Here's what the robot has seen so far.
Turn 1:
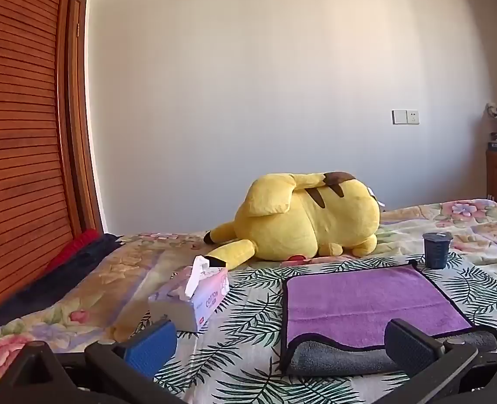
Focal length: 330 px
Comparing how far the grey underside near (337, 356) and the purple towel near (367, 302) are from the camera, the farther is the purple towel.
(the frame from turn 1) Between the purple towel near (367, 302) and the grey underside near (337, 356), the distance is 17.7 centimetres.
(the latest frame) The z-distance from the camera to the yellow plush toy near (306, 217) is 80.1 centimetres.
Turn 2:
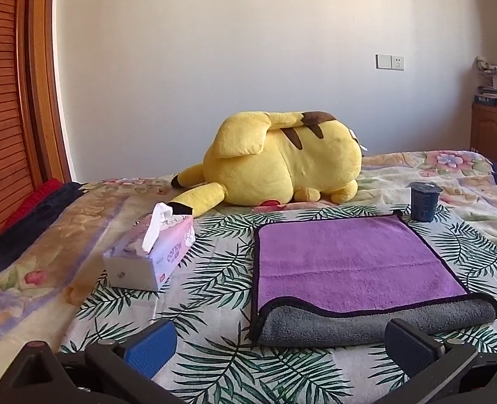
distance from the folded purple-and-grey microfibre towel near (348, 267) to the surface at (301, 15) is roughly 153.7 centimetres
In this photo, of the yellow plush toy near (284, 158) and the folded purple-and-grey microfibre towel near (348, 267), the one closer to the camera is the folded purple-and-grey microfibre towel.
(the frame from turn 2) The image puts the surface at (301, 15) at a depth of 150.5 centimetres.
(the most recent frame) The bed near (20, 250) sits 54.1 centimetres from the camera.
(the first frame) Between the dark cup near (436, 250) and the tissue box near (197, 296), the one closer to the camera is the tissue box.
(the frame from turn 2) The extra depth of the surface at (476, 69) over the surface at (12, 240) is 94.6 centimetres.
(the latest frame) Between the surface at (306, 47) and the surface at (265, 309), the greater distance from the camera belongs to the surface at (306, 47).
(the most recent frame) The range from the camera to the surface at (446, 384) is 5.9 centimetres.
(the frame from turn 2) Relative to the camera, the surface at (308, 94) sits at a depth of 165.3 centimetres.
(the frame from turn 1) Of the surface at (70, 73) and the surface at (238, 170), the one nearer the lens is the surface at (70, 73).
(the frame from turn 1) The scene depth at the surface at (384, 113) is 169.1 centimetres.
